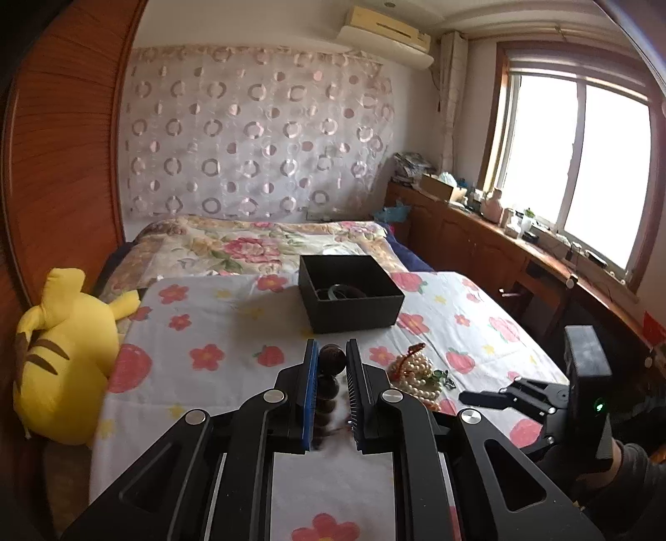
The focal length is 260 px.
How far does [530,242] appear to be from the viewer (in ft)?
4.273

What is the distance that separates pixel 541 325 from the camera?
1.181 meters

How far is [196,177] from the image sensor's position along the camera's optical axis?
1700 millimetres

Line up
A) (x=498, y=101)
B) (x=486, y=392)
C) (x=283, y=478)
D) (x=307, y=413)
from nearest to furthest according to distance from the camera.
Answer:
(x=307, y=413), (x=283, y=478), (x=486, y=392), (x=498, y=101)

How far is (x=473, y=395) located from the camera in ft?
0.714

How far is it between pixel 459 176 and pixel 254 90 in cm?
186.5

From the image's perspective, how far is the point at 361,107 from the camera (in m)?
1.801

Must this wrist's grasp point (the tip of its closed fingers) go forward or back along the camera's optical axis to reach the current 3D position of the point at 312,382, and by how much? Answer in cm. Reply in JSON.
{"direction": "back", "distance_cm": 4.2}

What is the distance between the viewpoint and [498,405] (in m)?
0.200

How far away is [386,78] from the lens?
5.578ft

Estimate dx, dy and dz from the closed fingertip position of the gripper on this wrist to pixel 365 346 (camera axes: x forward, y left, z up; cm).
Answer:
(20.7, -4.4, -5.1)

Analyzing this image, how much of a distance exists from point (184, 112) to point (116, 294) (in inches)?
62.71

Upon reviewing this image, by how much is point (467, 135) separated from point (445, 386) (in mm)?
2291

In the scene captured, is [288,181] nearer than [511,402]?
No

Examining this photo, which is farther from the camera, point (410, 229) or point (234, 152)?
point (410, 229)

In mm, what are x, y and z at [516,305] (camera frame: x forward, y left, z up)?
(1110, -980, -120)

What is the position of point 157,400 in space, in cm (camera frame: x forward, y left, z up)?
(20.5, 18.7, -12.6)

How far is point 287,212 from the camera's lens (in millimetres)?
2143

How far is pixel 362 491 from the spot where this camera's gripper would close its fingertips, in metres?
0.157

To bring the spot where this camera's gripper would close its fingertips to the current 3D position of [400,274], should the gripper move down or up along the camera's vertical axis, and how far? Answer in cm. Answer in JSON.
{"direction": "up", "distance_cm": 5.4}

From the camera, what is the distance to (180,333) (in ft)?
0.974

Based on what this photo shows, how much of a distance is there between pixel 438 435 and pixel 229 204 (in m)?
2.177

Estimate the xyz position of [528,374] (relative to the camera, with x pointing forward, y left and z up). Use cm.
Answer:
(31.1, -32.2, -15.0)

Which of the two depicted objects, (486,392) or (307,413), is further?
(486,392)

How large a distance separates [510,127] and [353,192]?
5.125ft

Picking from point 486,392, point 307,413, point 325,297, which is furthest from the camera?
point 325,297

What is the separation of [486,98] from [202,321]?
2.456 meters
